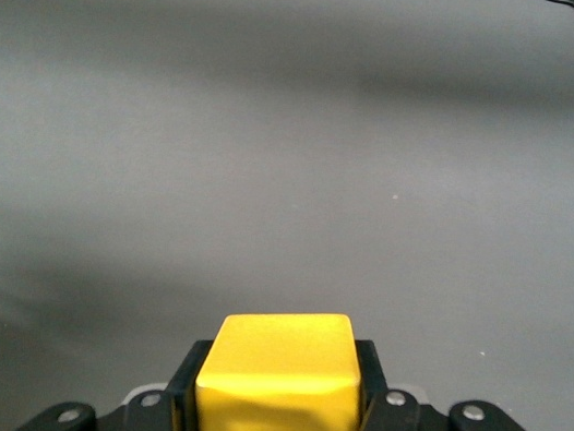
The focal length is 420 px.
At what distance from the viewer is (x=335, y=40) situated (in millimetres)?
519

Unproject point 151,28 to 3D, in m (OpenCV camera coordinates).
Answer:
(-0.172, -0.237, 0.541)

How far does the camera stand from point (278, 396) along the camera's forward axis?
0.123m

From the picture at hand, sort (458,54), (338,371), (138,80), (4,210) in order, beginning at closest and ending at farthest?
(338,371) → (458,54) → (138,80) → (4,210)

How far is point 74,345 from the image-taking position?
594 mm

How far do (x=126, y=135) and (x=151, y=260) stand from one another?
6.56 inches

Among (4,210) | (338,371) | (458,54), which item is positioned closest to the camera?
(338,371)

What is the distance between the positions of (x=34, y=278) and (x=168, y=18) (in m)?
0.395

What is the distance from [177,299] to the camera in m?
0.572

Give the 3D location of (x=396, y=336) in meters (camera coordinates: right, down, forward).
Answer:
(0.143, 0.158, 0.545)

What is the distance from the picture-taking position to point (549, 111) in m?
0.499

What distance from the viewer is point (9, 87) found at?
569 mm

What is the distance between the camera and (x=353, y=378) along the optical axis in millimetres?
123

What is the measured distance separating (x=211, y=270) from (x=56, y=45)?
0.354 meters

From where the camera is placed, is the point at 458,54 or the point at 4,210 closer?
the point at 458,54

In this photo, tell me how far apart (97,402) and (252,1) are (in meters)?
0.579

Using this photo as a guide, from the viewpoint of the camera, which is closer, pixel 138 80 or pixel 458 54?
pixel 458 54

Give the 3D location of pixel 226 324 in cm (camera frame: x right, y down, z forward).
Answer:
(-2.3, 4.1, 15.9)

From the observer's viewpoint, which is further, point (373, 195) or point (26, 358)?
point (26, 358)

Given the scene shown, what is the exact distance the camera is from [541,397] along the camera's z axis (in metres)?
0.532

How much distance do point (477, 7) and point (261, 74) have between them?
10.79 inches

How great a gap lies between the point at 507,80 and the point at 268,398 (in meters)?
0.515

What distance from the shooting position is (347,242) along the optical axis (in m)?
0.539
